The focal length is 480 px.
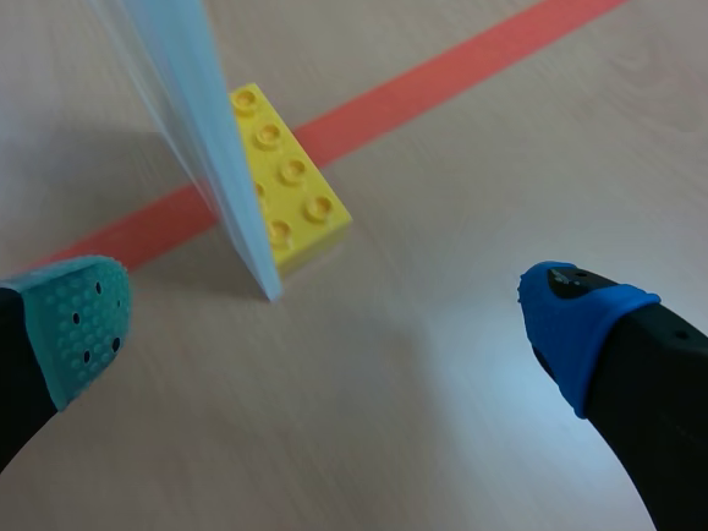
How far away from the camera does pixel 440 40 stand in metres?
0.20

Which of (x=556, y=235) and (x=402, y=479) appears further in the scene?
(x=556, y=235)

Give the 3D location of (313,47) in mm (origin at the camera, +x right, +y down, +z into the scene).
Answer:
(-17, -92, 202)

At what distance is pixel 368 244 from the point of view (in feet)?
0.59

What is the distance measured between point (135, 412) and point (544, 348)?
0.435 ft

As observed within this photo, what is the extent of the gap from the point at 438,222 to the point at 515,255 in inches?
1.24

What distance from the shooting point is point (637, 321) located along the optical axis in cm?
8.0

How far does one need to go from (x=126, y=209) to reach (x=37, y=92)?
6.6cm

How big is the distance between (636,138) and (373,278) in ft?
0.41

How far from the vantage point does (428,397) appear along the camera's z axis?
0.16 m

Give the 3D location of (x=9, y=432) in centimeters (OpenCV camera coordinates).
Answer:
(-6.0, 2.9, 8.4)

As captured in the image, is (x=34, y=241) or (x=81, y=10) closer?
(x=34, y=241)

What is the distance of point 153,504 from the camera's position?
0.15 meters

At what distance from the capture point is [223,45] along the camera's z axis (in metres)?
0.20

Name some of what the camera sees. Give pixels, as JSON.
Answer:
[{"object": "card", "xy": [186, 111]}]

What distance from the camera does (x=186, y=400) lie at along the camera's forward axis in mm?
163

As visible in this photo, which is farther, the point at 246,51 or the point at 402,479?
the point at 246,51

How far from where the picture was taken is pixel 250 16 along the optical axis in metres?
0.21
